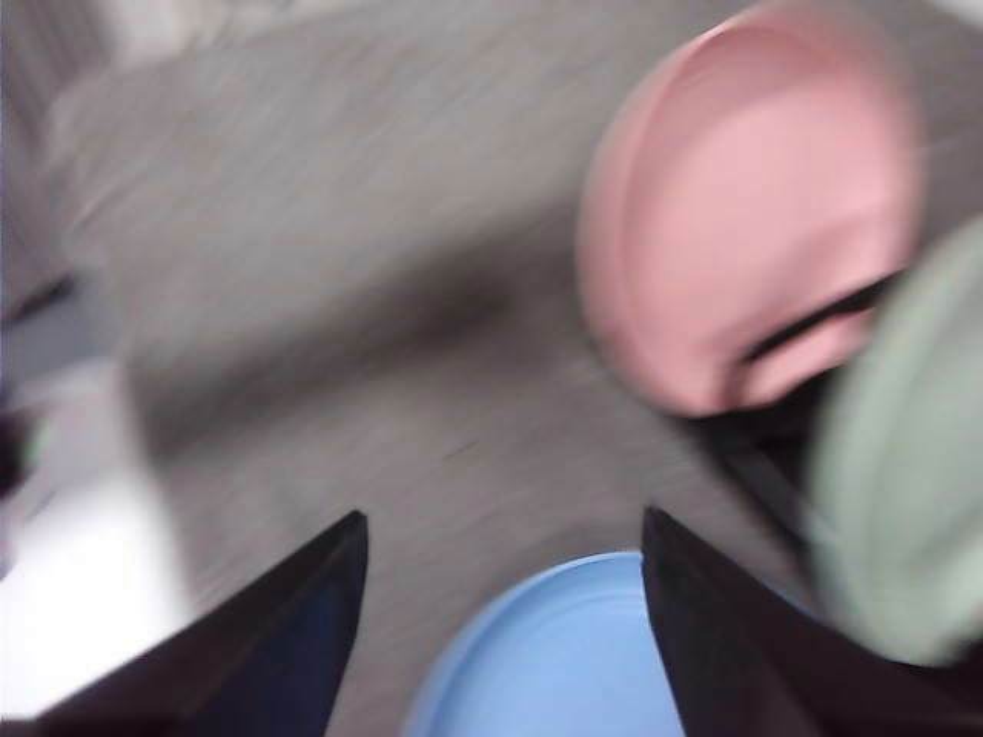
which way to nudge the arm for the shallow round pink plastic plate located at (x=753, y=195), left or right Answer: right
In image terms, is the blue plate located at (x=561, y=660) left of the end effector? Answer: no
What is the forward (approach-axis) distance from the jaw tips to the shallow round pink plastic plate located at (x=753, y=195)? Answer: approximately 26.1 cm
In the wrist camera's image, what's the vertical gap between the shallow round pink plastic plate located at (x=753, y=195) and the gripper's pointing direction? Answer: up: 2.5 cm
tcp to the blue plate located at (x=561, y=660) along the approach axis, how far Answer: approximately 13.0 cm
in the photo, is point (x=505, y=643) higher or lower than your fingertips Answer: lower
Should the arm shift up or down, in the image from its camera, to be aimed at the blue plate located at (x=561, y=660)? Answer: down
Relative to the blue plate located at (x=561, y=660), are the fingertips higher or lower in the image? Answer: higher
